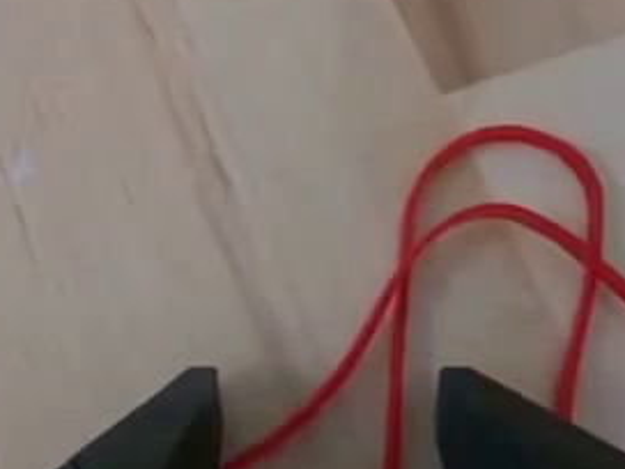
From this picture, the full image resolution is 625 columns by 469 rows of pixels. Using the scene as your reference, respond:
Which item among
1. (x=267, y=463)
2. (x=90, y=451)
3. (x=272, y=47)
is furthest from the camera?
(x=272, y=47)

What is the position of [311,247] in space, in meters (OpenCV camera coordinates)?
(0.000, 0.002, 0.118)

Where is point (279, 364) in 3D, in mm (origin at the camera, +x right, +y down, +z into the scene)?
(-5, 20, 111)

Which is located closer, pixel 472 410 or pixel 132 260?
pixel 472 410

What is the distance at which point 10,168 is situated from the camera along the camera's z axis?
0.118 m

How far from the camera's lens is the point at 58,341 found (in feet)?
0.359

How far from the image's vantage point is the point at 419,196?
0.399ft

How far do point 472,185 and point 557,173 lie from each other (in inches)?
0.58

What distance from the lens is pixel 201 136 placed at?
0.122m

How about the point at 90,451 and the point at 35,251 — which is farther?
the point at 35,251

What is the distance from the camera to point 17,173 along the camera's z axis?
0.118 meters

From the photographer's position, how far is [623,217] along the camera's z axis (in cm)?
12.4

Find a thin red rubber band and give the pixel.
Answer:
(577,343)

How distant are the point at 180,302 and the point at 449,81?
5.9 centimetres

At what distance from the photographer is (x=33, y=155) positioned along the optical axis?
11.9cm

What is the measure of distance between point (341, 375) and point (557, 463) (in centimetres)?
4.1

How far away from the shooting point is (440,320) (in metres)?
0.116
